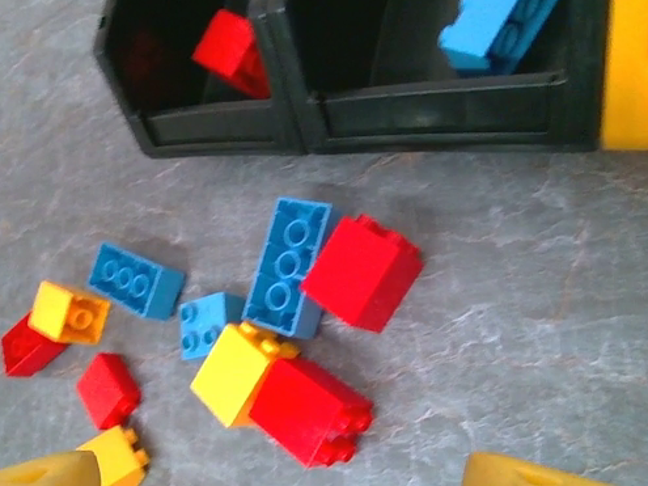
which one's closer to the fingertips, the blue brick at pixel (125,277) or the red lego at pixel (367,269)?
the red lego

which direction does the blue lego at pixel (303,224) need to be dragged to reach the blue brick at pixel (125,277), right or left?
left

